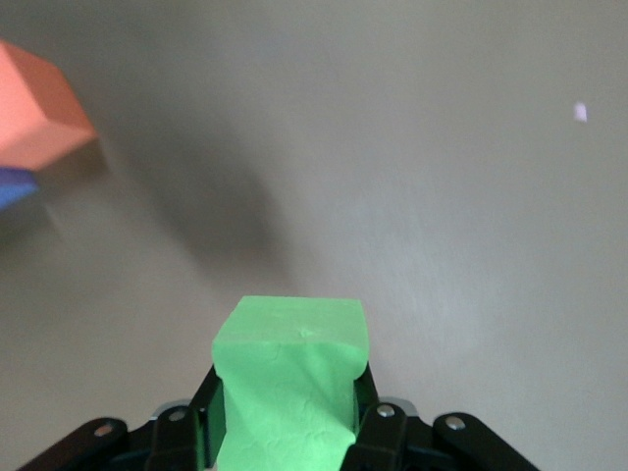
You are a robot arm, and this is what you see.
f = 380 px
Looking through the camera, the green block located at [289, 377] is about 14 centimetres away.
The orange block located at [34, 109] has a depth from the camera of 25 centimetres.
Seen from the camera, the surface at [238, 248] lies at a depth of 33 centimetres.
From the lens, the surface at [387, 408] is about 11 centimetres away.
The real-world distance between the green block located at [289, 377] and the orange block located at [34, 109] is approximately 25 centimetres.
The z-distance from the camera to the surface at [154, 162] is 32 centimetres.
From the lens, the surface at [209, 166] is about 32 centimetres away.
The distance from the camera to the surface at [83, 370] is 34 centimetres.
